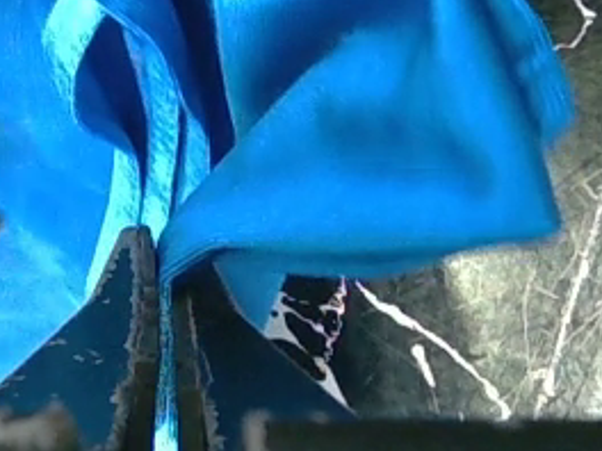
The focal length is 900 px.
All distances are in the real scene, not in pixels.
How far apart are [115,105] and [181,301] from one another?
0.06 metres

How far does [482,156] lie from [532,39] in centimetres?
1.6

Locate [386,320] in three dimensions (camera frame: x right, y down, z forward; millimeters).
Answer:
(16, 18, 180)

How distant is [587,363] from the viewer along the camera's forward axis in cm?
16.0

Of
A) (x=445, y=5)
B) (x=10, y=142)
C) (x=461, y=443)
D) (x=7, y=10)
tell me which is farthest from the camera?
(x=10, y=142)

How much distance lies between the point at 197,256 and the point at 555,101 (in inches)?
2.07

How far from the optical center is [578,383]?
16.5 cm

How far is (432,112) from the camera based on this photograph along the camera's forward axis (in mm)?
122

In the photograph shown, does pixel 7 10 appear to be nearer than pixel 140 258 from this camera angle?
No

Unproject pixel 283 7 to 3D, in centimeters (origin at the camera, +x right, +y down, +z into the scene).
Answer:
(-0.2, -3.0, 12.2)

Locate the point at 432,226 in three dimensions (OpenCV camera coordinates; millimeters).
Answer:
(18, 0, 127)

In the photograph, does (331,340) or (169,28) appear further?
(331,340)

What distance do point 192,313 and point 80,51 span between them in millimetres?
62

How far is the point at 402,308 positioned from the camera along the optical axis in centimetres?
17.5

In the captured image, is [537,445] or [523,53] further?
[523,53]

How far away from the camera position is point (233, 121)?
14.4 cm

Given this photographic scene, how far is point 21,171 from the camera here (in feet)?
0.64

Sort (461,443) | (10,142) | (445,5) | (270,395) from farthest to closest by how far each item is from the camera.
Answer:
(10,142), (445,5), (270,395), (461,443)

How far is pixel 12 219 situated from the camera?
0.21 metres

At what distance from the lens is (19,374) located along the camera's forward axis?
0.09 m

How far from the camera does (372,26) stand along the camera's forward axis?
4.78 inches

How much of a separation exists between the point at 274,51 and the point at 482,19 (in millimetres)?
29
